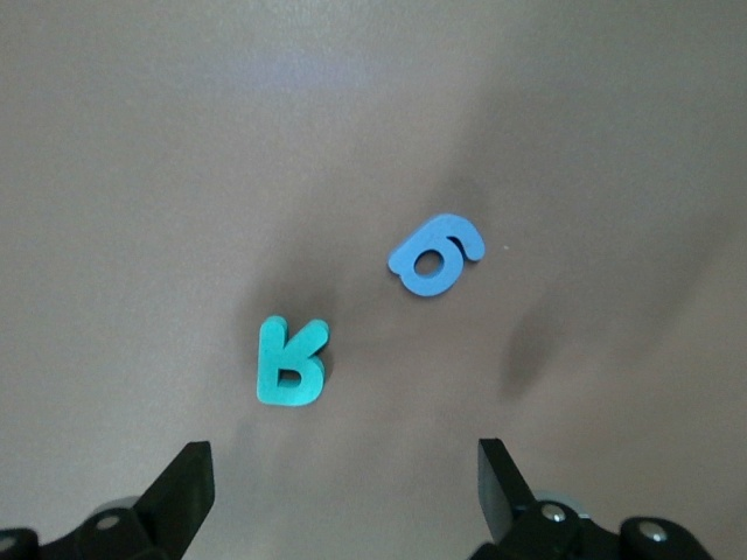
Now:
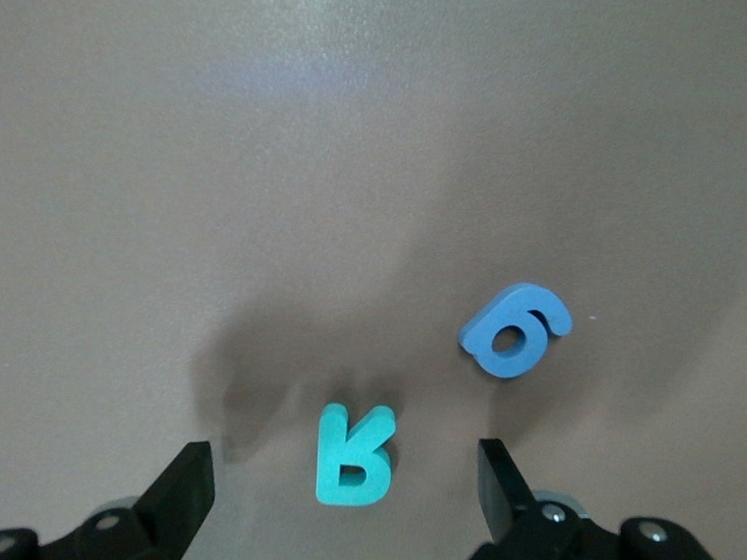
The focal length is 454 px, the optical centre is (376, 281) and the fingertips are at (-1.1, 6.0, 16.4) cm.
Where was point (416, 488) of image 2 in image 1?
[347, 392]
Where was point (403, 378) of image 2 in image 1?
[336, 294]
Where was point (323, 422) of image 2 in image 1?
[264, 332]
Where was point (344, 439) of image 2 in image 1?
[282, 346]
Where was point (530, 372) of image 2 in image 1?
[447, 292]
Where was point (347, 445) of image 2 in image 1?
[285, 351]
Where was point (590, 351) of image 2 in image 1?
[502, 277]
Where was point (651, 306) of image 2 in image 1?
[557, 239]
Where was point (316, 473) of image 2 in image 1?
[257, 376]
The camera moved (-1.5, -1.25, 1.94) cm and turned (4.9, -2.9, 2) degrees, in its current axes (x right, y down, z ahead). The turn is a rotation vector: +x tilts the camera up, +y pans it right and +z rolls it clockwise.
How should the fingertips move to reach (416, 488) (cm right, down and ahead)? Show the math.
Match in image 1: (347, 392)
Lens distortion: small
Corrected for the turn = (347, 392) rotated by (-4.9, 2.9, -2) degrees = (374, 434)
Parallax in y = 434 - 488 = -54 px
Pixels from centre = 434 - 281 = 153 px
Depth = (focal length * move down - pixels from centre * move ahead) / parallax = (454 * (-1.25) - 153 * 1.94) / (-54) = (-567.5 - 296.82) / (-54) = -864.32 / (-54) = 16.0 cm
Right of the camera = (x - centre x) * depth / focal length = (416 - 376) * 16.0 / 454 = 1.4 cm
Down from the camera = (y - centre y) * depth / focal length = (488 - 281) * 16.0 / 454 = 7.3 cm
From the fingertips = (right, down, depth) - fingertips = (1.4, 7.3, 16.0) - (-1.1, 6.0, 16.4) = (2.5, 1.3, -0.4) cm
Is that point where the fingertips would close? maybe
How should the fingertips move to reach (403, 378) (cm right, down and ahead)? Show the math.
Match in image 1: (336, 294)
Lens distortion: small
Corrected for the turn = (336, 294) rotated by (-4.9, 2.9, -2) degrees = (360, 334)
Parallax in y = 334 - 378 = -44 px
Pixels from centre = 334 - 281 = 53 px
Depth = (focal length * move down - pixels from centre * move ahead) / parallax = (454 * (-1.25) - 53 * 1.94) / (-44) = (-567.5 - 102.82) / (-44) = -670.32 / (-44) = 15.2 cm
Right of the camera = (x - centre x) * depth / focal length = (403 - 376) * 15.2 / 454 = 0.9 cm
Down from the camera = (y - centre y) * depth / focal length = (378 - 281) * 15.2 / 454 = 3.2 cm
From the fingertips = (right, down, depth) - fingertips = (0.9, 3.2, 15.2) - (-1.1, 6.0, 16.4) = (2.0, -2.8, -1.2) cm
Is that point where the fingertips would close? no
